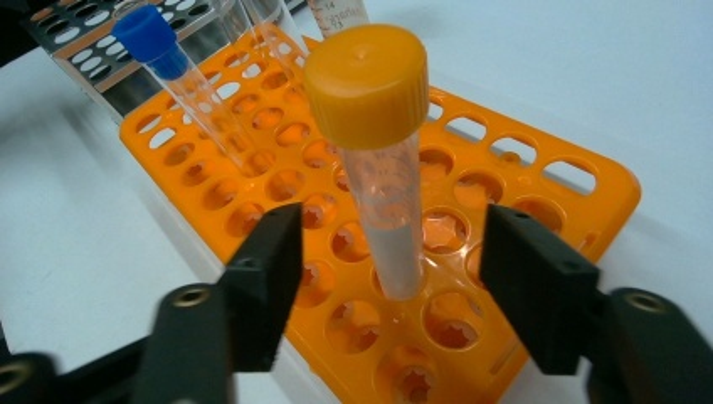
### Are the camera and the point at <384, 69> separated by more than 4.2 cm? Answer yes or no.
yes

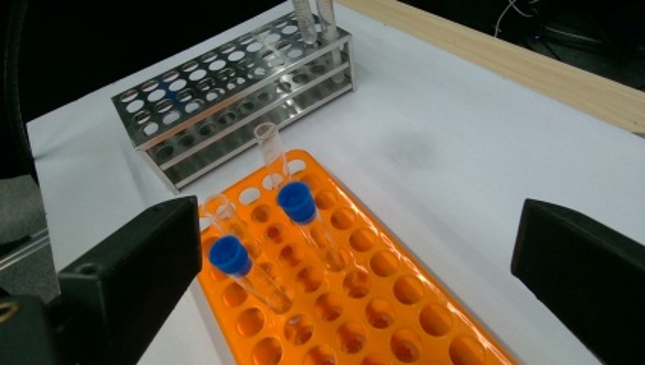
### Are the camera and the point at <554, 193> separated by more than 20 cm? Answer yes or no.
yes

